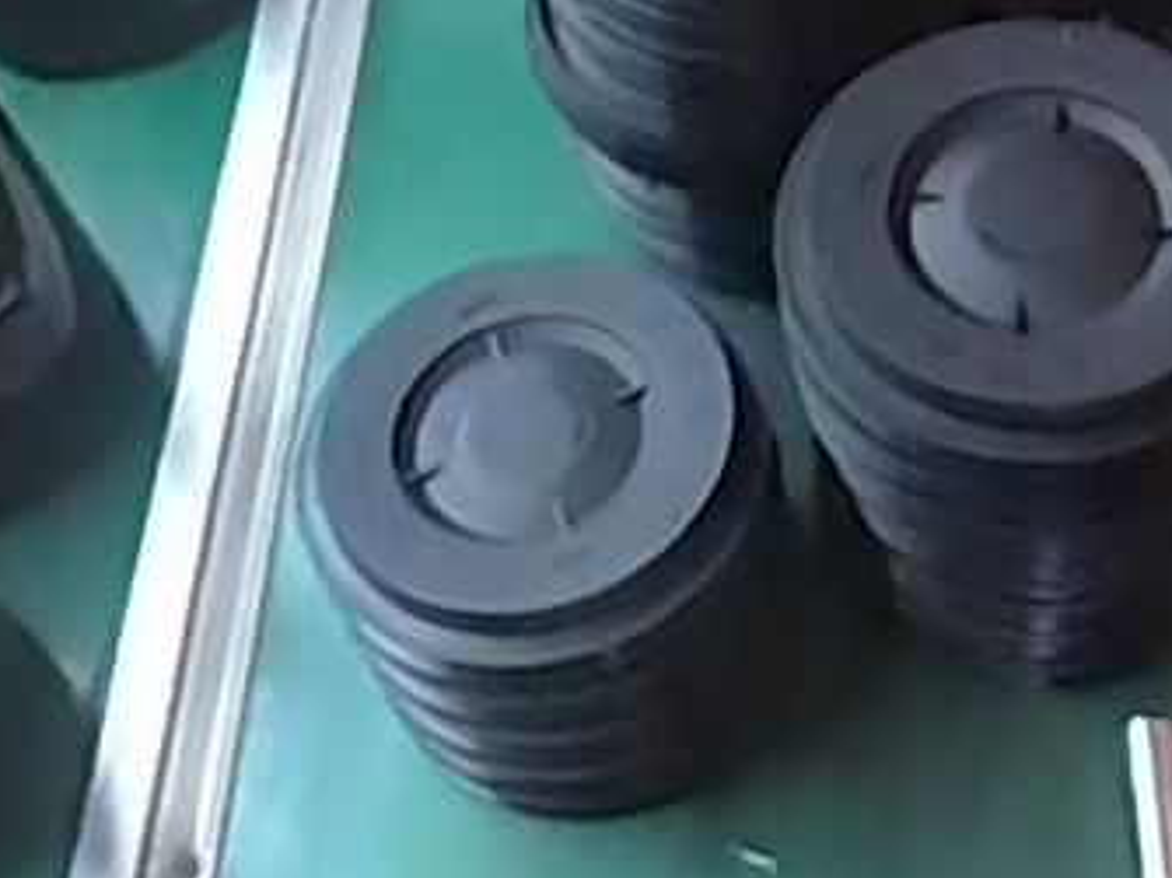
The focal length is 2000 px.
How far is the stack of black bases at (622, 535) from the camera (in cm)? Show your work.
Edge pixels: (468, 266), (700, 789)
Real size ~ 15.7 cm
Size in the image = sqrt((700 - 468)**2 + (789 - 266)**2) = 572 px
Depth = focal length * real size / size in the image = 2000 * 15.7 / 572 = 54.9 cm
